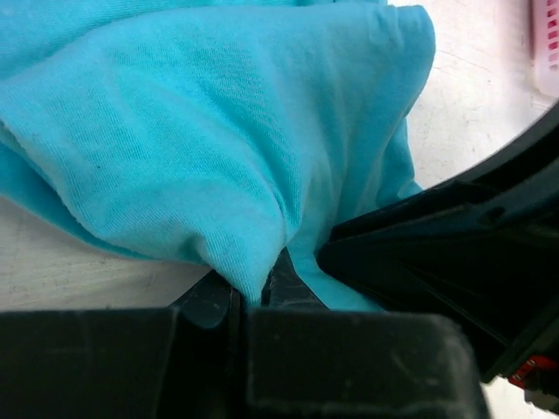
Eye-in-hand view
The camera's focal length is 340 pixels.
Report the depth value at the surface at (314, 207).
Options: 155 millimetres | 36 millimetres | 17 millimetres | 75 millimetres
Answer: 155 millimetres
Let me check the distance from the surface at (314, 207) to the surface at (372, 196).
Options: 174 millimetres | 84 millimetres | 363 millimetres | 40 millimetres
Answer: 40 millimetres
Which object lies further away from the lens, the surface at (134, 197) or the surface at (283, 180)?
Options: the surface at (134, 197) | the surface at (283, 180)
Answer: the surface at (283, 180)
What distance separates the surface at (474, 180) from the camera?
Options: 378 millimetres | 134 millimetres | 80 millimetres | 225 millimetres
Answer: 134 millimetres
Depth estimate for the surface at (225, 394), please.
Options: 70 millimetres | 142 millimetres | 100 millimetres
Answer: 70 millimetres
